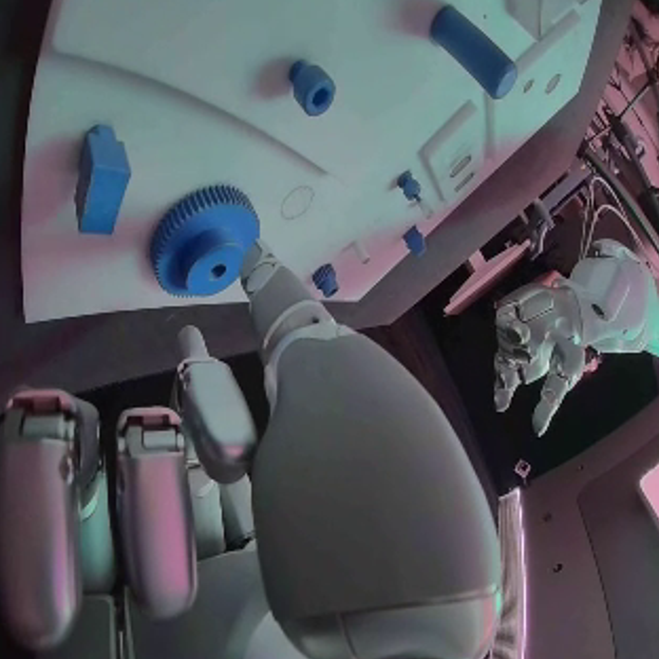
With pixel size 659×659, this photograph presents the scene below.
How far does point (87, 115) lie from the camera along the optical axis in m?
0.062

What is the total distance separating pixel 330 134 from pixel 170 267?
0.302 feet

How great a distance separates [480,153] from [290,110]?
0.217 meters

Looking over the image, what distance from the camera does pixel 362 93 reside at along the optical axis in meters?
0.118

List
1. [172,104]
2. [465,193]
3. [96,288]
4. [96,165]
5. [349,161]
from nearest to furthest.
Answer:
[96,165] → [172,104] → [96,288] → [349,161] → [465,193]

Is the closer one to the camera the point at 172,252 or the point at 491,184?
the point at 172,252

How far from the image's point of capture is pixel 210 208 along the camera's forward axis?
11.7 centimetres

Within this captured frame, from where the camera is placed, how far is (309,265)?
0.812 feet

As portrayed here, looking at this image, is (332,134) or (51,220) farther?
(332,134)

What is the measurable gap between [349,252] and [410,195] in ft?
0.260

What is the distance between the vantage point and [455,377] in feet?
8.068

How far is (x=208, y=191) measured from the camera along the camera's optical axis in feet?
0.387

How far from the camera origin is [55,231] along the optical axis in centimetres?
7.8

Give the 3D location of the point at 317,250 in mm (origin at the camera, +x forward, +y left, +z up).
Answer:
(236, 9, 53)

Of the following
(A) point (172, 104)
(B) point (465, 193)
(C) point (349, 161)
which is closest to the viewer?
(A) point (172, 104)

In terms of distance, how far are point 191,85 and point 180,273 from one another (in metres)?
0.076

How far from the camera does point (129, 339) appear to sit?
169 millimetres

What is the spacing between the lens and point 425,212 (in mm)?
266

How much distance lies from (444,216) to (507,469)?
2.607 meters

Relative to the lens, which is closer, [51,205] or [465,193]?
[51,205]

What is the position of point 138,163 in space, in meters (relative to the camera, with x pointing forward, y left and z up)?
(0.087, 0.069, 0.054)

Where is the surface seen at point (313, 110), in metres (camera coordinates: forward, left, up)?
(0.090, 0.003, 0.061)

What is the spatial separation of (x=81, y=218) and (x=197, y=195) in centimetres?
5.9
